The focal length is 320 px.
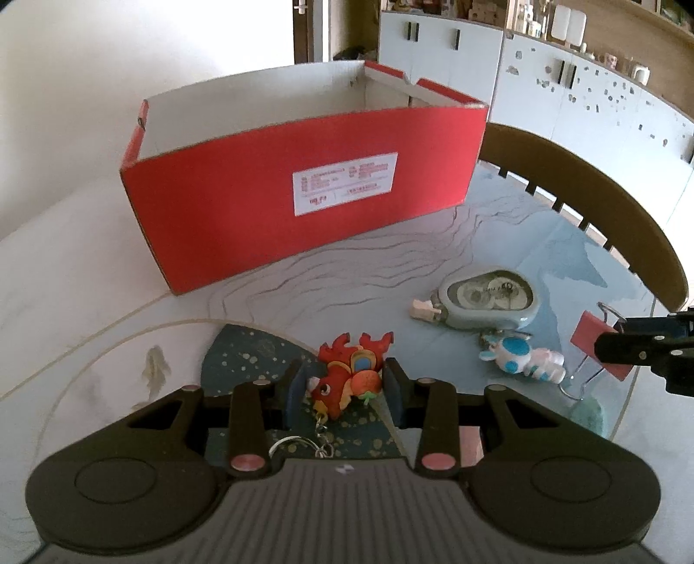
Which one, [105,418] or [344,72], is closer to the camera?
[105,418]

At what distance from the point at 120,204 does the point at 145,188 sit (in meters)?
0.228

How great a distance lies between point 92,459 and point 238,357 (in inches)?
5.62

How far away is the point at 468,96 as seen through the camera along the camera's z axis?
0.240 meters

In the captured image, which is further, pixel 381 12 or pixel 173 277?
pixel 381 12

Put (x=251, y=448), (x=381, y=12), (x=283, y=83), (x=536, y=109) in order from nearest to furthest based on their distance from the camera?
(x=251, y=448) → (x=283, y=83) → (x=536, y=109) → (x=381, y=12)

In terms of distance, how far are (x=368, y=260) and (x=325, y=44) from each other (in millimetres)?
2927

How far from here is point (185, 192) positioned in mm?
165

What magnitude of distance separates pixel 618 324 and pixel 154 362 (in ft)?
1.068

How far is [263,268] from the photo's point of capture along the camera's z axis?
241mm

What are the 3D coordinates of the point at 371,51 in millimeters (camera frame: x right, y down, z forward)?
(237, -2034, 2233)

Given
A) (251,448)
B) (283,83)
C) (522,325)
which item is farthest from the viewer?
(283,83)

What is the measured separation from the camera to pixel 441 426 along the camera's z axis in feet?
0.244

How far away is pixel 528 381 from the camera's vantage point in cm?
17.8

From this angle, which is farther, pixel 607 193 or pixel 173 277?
pixel 607 193

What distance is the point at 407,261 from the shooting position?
0.249 meters

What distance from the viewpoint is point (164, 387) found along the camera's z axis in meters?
0.172

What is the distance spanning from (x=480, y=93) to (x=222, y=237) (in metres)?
2.014

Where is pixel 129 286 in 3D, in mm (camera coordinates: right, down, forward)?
(-177, -2, 226)

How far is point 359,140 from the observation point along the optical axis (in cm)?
19.6

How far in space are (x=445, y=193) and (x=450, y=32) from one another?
1.991 metres

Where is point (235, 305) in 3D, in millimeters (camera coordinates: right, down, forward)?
(-75, 11, 216)

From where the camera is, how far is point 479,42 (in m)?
1.371
